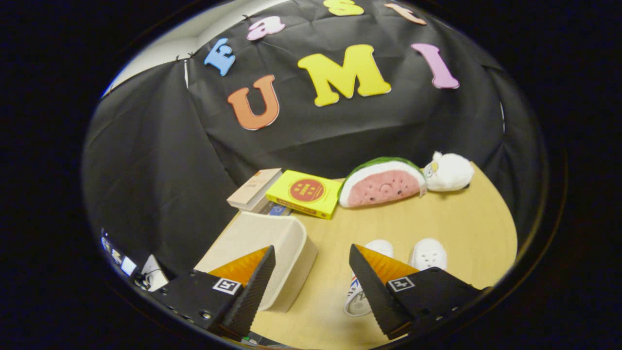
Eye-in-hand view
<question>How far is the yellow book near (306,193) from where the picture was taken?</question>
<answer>approximately 54.2 centimeters</answer>
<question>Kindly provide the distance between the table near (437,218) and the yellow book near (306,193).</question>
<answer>approximately 44.6 centimeters</answer>
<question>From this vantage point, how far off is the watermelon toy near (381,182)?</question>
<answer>approximately 44.5 centimeters</answer>
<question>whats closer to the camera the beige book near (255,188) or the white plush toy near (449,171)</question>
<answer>the white plush toy</answer>
